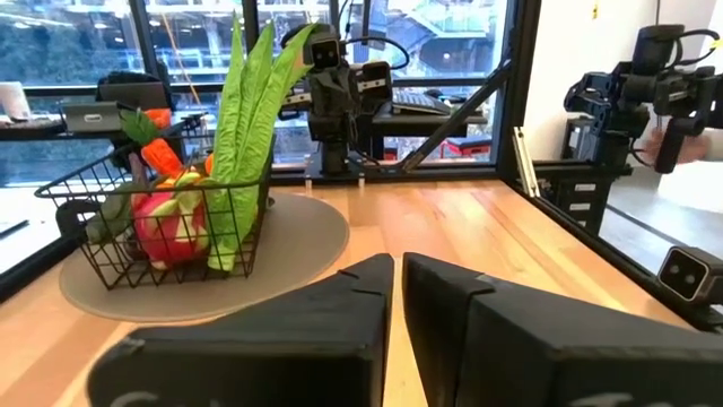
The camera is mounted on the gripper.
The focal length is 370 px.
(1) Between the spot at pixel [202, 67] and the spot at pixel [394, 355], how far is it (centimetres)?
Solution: 319.9
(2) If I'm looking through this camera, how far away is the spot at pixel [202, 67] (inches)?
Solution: 115.8
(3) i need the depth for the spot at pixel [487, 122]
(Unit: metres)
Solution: 0.818
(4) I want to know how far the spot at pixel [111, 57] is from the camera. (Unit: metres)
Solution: 2.882
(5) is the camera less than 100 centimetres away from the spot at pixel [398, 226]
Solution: yep
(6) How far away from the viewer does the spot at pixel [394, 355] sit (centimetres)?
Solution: 32.5
